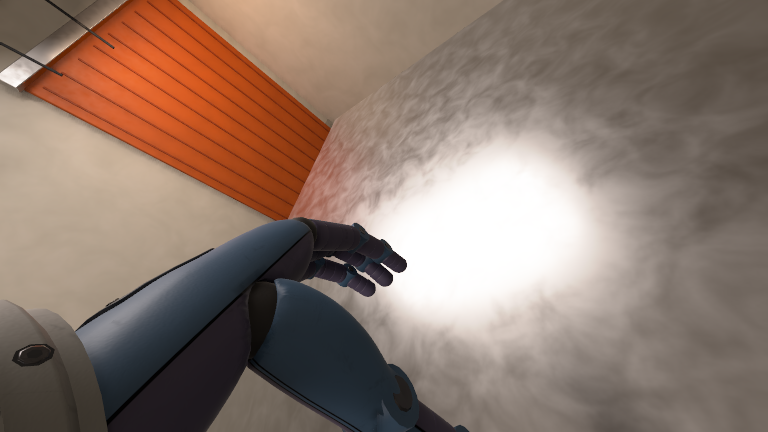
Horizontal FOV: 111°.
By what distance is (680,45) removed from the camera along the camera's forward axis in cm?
35.3

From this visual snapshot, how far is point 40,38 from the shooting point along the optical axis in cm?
241.9

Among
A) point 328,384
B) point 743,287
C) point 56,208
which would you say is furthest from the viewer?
point 56,208

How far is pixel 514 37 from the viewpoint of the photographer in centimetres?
62.3

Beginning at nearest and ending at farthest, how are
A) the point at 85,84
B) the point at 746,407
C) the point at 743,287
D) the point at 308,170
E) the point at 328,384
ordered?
1. the point at 328,384
2. the point at 746,407
3. the point at 743,287
4. the point at 85,84
5. the point at 308,170

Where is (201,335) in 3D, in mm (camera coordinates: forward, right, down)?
(61, -41, 27)

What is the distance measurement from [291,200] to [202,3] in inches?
101.79

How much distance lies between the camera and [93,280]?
2.437 m

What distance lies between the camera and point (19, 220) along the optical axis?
7.231 ft

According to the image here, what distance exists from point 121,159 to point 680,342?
150.65 inches

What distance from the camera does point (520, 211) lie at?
1.301ft

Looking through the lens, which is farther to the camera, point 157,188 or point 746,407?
point 157,188

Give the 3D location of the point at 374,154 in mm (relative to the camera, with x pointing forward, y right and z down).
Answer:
(836, -30, -191)

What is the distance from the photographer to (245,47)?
3666 millimetres

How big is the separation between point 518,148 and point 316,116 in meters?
4.277

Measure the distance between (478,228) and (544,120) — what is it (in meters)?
0.213

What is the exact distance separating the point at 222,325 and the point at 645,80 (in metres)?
0.535

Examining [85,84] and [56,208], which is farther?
[85,84]

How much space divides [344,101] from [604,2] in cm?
392.4

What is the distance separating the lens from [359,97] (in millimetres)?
3894

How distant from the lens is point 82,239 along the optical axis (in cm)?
242.6

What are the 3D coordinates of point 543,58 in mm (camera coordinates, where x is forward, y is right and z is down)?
(521, 309, -305)

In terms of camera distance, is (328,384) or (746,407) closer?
(328,384)
